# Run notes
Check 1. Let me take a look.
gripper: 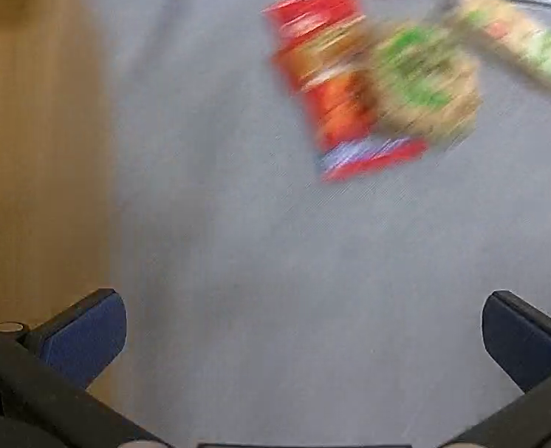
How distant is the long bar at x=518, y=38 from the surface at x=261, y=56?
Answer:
18.4cm
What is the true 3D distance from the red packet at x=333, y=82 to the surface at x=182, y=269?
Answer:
15.2cm
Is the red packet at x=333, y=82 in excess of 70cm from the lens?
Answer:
no
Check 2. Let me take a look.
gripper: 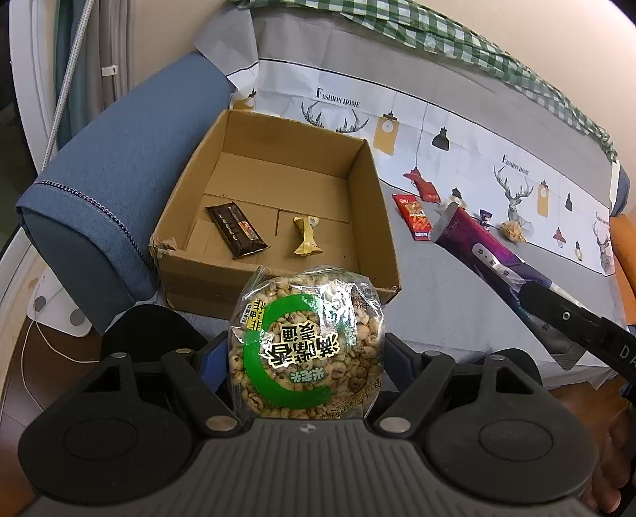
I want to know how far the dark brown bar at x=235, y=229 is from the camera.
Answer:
41.8cm
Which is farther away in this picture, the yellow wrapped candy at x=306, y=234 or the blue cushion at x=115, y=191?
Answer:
the yellow wrapped candy
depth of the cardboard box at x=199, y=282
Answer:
31.1cm
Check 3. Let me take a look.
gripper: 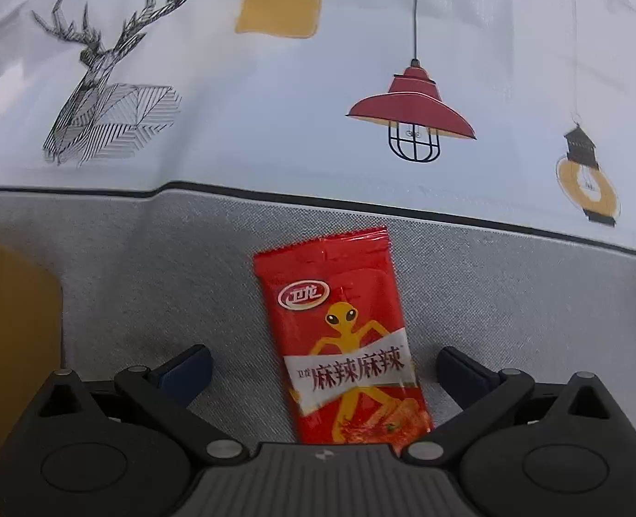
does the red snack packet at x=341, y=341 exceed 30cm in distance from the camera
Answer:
no
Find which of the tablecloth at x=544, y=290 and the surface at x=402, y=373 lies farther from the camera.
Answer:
the tablecloth at x=544, y=290
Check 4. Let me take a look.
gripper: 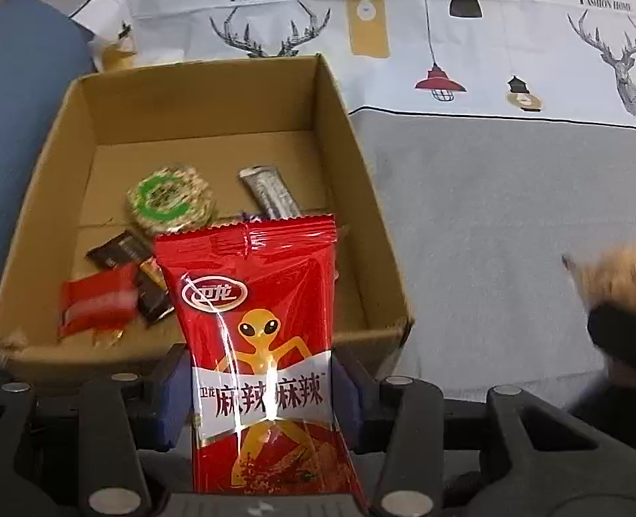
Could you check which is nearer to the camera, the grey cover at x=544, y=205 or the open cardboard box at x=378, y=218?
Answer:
the open cardboard box
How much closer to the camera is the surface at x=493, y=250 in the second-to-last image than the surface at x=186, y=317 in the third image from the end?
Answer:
20.6cm
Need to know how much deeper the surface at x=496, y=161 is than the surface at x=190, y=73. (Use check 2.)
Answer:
25.0cm
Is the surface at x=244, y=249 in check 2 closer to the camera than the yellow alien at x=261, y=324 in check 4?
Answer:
no
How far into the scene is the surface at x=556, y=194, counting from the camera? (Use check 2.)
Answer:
75.8cm
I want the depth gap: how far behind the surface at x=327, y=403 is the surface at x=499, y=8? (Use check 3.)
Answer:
3.8cm
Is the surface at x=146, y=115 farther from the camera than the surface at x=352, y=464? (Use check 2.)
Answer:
yes
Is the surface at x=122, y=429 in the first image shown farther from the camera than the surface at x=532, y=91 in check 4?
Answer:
no
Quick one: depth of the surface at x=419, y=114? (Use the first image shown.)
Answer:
31.4cm
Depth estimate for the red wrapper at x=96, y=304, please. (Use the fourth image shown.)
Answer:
38.7cm
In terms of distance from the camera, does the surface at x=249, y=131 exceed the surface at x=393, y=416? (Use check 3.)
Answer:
yes
